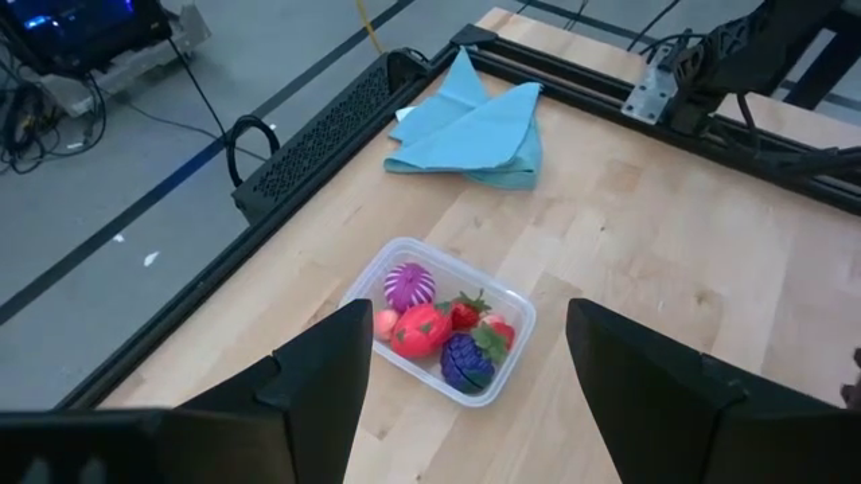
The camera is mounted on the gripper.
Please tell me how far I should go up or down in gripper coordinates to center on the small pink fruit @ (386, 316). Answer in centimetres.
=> 16.4 down
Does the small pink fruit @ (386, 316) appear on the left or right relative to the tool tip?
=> left
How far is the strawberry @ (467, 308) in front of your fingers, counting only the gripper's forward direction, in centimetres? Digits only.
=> 30.4
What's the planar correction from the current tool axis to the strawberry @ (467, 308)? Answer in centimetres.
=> 2.3 right, 15.9 down
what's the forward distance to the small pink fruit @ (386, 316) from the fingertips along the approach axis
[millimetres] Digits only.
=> 296
